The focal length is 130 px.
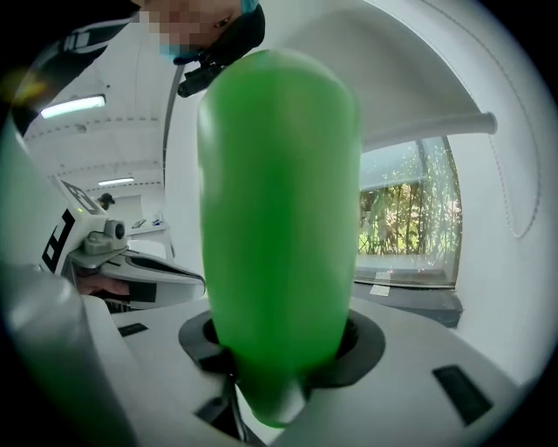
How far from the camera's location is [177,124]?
0.49 metres

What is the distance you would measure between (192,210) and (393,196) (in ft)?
2.54

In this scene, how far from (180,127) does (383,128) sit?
85.5cm

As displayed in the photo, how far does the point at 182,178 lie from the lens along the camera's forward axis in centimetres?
53.0

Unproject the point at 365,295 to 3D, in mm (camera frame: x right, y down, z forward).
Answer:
(199, 169, 255)

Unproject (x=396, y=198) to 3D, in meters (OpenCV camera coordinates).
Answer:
(0.300, -0.064, 0.275)

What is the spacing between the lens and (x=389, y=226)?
0.972 ft

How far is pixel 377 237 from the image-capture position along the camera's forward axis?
0.32 meters

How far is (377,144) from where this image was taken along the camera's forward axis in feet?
0.37

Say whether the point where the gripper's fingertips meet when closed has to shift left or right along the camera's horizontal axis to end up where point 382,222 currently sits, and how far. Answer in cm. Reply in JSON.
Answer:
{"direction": "right", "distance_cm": 28.5}

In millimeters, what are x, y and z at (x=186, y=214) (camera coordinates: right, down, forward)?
(-450, -42, 549)

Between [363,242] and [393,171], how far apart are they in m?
0.21

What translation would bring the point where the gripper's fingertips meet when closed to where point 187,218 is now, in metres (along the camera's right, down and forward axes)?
(-0.436, -0.074, 0.448)

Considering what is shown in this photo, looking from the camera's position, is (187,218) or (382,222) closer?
(382,222)

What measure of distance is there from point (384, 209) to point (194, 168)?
0.78 m

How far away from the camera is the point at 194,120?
21.04 inches

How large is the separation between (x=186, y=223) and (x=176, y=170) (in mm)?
259

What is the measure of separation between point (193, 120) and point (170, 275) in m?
0.83

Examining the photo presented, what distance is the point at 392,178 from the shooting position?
270 millimetres

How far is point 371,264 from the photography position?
336 mm

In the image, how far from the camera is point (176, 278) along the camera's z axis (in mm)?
98
